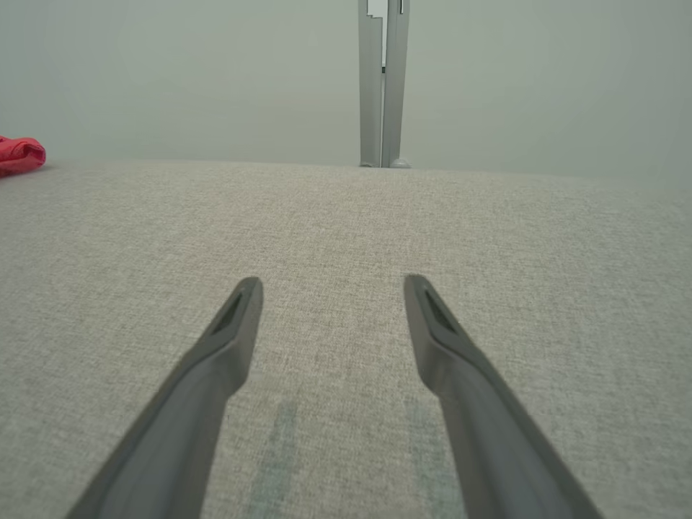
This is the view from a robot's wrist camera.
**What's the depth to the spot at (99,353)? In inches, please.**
6.1

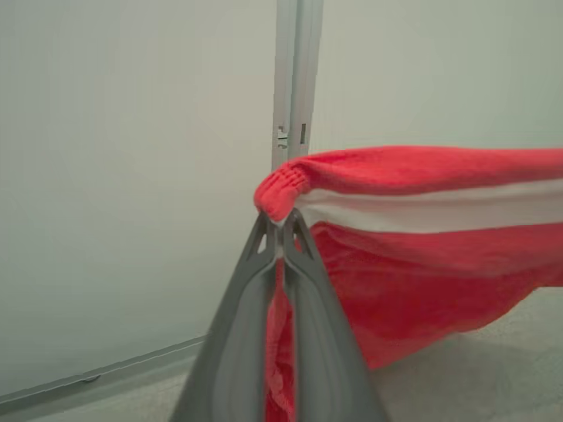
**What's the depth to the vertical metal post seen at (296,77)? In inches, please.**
16.9

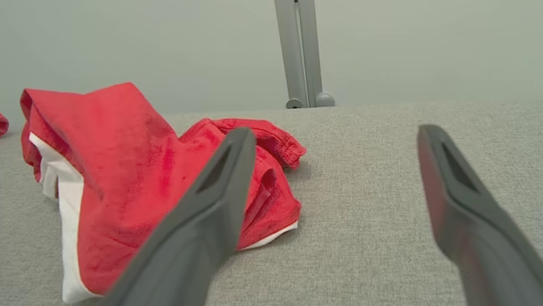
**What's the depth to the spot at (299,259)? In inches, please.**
11.3

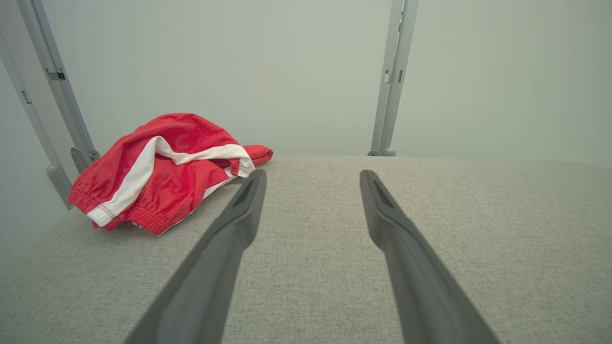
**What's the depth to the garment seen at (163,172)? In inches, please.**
11.6

